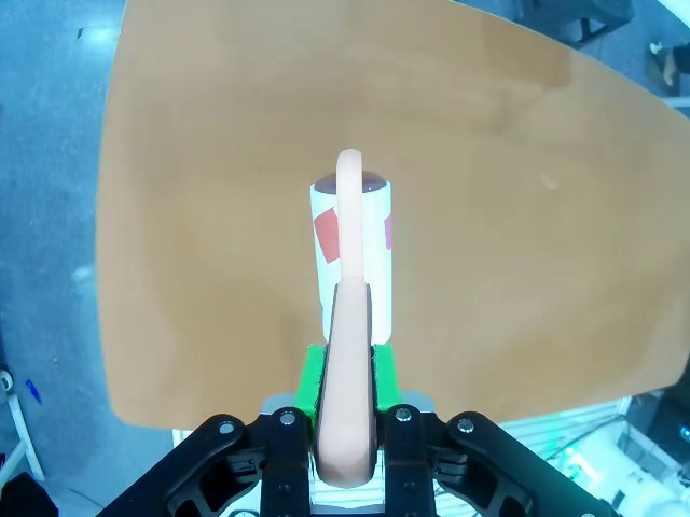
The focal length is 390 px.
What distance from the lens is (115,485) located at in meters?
1.250

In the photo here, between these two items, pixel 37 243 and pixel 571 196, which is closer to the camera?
pixel 571 196

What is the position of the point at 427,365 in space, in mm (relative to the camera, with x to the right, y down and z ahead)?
(113, 137, 509)

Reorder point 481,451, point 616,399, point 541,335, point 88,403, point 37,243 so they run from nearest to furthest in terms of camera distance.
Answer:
1. point 481,451
2. point 541,335
3. point 616,399
4. point 37,243
5. point 88,403

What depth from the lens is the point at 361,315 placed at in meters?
0.146

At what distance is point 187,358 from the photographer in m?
0.442

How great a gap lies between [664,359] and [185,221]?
96.0 cm

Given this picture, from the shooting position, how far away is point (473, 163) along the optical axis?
462 mm

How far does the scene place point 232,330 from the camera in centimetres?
44.7

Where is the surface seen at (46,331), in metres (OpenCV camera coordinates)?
(-1.044, 0.235, 1.085)

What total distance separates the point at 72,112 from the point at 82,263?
491 millimetres

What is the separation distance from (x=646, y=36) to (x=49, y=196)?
9.413 feet

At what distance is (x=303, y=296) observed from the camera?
45.6cm

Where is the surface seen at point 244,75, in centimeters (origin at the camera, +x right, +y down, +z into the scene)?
(-11.0, -20.9, 39.0)

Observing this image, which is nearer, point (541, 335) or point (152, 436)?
point (541, 335)

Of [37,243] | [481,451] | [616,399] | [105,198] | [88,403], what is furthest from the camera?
[88,403]

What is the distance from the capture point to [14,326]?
3.450 ft

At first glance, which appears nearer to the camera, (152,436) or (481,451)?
(481,451)

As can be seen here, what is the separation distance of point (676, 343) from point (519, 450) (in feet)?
3.011

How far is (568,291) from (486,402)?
0.212m

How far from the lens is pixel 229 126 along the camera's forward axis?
0.399m

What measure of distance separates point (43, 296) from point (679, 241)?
178.1 centimetres

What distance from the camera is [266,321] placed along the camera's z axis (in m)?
0.453
